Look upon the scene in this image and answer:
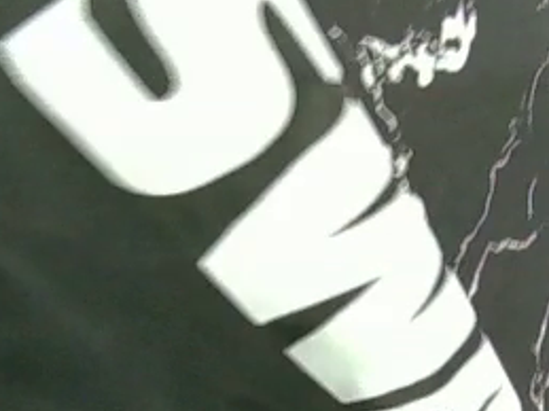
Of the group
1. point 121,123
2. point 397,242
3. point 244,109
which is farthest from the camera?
point 397,242

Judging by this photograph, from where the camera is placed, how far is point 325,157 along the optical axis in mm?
262

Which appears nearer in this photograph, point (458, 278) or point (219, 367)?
point (219, 367)

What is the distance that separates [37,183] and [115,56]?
0.130ft

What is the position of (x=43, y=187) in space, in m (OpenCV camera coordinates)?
(-0.055, -0.004, 0.205)

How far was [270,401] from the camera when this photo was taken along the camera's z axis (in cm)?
23.8

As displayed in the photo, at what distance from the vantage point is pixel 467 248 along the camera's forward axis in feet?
0.995

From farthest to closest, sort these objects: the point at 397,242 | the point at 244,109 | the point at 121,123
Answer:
the point at 397,242
the point at 244,109
the point at 121,123

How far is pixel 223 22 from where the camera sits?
242 millimetres

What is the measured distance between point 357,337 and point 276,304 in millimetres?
34

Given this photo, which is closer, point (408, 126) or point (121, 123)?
point (121, 123)

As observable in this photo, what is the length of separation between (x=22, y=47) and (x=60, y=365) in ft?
0.246

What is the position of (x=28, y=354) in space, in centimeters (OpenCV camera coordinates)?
(-5.7, 3.5, 19.5)

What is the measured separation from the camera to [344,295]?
10.27 inches

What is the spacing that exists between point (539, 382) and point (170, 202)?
7.19 inches

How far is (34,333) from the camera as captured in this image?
0.646 ft

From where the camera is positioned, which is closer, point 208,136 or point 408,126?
point 208,136

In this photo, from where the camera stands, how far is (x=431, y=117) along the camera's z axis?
0.973 ft

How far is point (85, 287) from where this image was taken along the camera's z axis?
0.683 feet

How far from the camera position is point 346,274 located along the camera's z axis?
0.262m

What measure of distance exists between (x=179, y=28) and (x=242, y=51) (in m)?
0.021

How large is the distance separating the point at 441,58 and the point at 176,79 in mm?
114

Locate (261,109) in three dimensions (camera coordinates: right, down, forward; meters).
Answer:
(-0.003, -0.027, 0.248)
